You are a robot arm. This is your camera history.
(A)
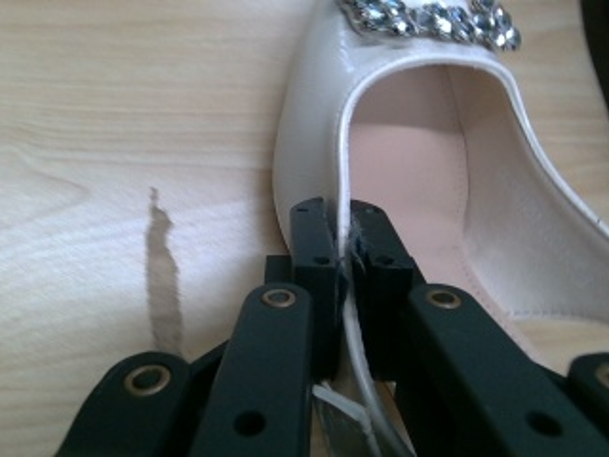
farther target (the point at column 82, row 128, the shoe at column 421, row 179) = shoe at column 421, row 179
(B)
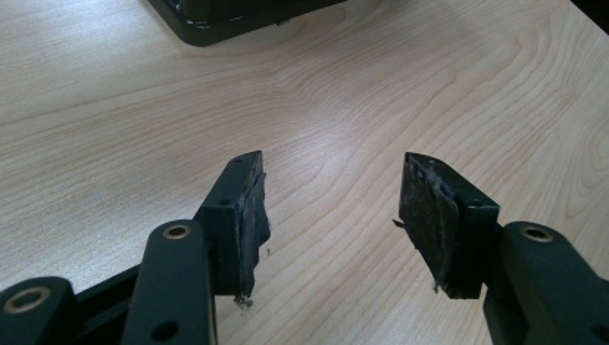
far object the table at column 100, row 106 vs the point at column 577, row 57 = point at column 577, row 57
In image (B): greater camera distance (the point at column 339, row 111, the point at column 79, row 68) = point at column 339, row 111
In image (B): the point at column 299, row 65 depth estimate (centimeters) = 20.1
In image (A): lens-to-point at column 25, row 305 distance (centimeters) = 11.2
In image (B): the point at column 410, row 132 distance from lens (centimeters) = 20.9
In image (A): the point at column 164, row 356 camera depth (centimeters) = 6.3
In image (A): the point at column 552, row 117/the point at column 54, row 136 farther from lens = point at column 552, row 117
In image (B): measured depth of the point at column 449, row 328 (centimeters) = 15.6
